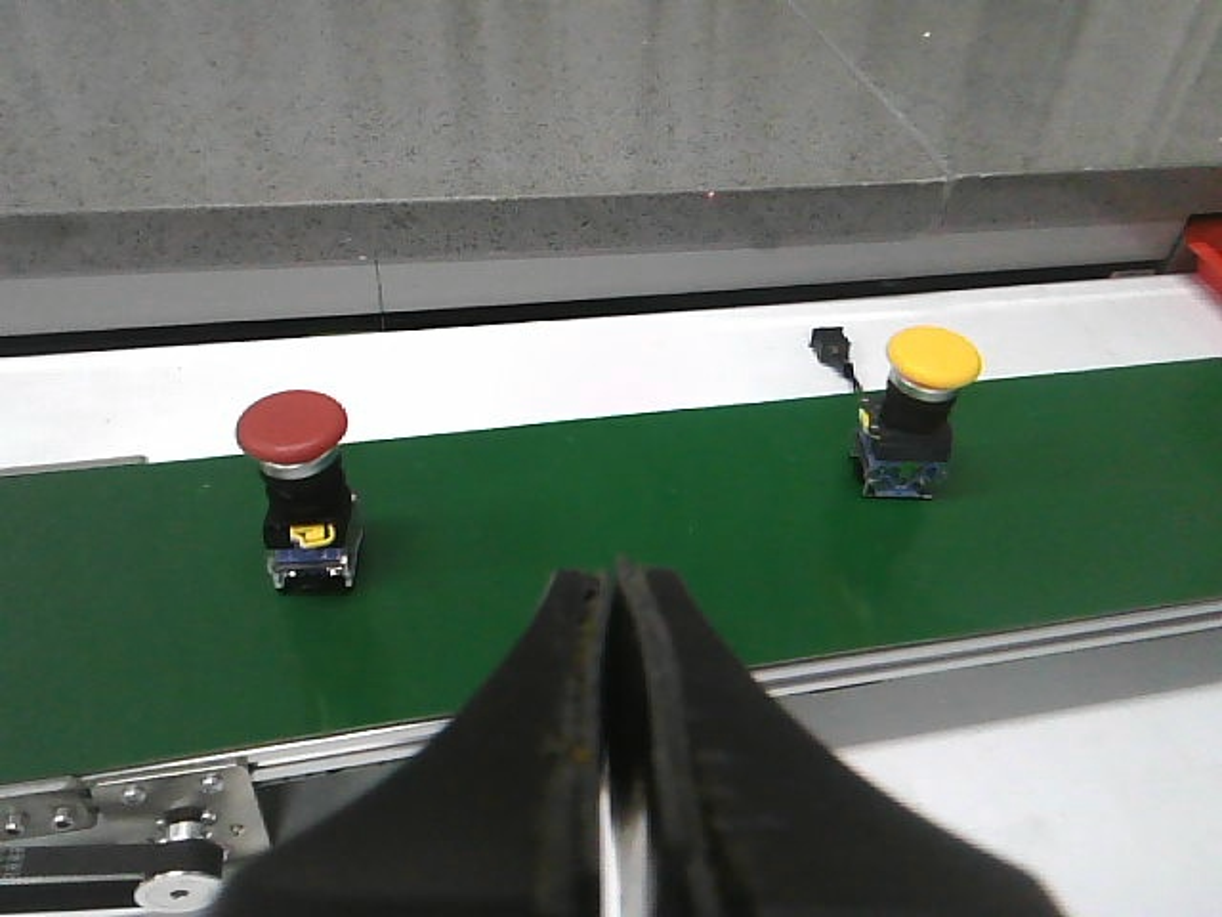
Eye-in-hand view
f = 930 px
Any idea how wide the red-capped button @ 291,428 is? 3.7 cm
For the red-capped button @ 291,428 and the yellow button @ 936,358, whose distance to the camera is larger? the yellow button
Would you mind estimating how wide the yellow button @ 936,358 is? 3.7 cm
